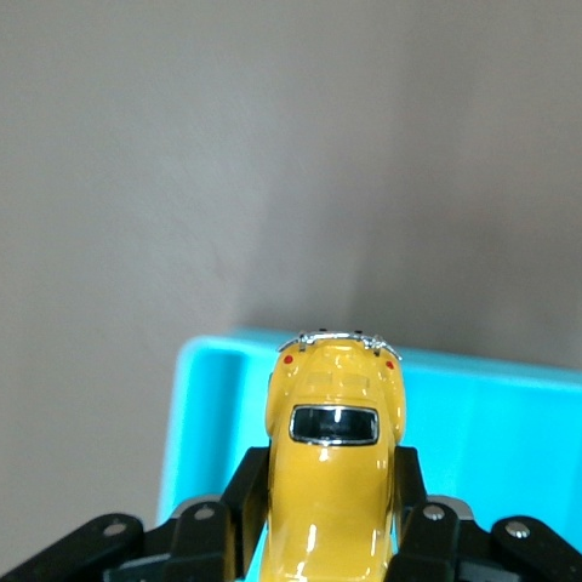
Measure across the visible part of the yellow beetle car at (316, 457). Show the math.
Physical size ≈ 3.9 cm
Opposite edges: (269, 456), (395, 460)
Size in the image = √((395 − 269)² + (460 − 456)²) = 126 px
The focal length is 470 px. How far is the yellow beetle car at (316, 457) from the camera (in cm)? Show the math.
Depth = focal length × physical size / size in the image = 470 × 3.9 / 126 = 14.5 cm
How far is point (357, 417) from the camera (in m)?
0.14
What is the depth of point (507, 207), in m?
0.36
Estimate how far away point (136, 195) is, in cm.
32.5
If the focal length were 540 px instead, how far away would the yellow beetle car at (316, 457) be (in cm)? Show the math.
Depth = focal length × physical size / size in the image = 540 × 3.9 / 126 = 16.7 cm
